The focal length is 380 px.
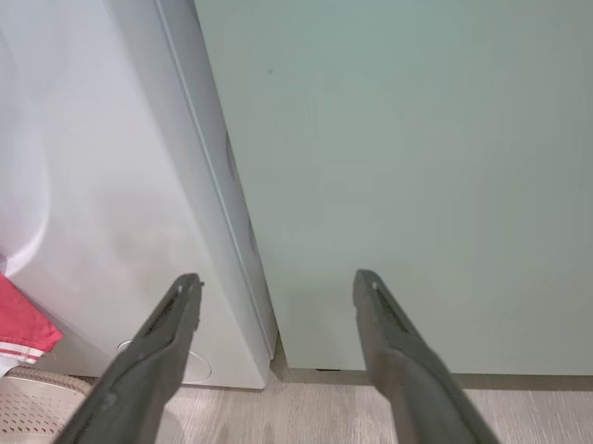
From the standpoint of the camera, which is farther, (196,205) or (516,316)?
(516,316)

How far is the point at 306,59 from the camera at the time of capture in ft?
0.614

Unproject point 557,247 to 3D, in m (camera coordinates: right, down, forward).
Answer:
(0.178, 0.018, 0.264)

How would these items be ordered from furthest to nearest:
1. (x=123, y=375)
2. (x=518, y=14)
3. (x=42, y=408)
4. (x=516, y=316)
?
(x=42, y=408) > (x=516, y=316) > (x=518, y=14) > (x=123, y=375)

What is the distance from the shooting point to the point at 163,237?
0.280 metres

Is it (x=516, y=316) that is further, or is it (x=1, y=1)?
(x=516, y=316)

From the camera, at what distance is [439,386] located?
68 mm

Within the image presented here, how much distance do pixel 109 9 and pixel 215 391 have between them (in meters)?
0.469

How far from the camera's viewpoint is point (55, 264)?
0.317 m

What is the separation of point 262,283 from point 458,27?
26.2cm

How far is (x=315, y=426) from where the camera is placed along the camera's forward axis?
1.494ft

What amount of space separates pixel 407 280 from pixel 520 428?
28.9 centimetres

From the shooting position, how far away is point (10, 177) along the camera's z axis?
275 mm

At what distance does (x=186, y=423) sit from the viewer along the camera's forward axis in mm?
473

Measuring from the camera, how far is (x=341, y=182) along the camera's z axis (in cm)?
23.8

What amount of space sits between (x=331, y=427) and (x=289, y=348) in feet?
0.470

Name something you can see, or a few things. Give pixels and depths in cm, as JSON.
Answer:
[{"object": "washer", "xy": [88, 176], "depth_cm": 24.4}]

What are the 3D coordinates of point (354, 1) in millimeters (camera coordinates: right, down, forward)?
(26, -98, 168)
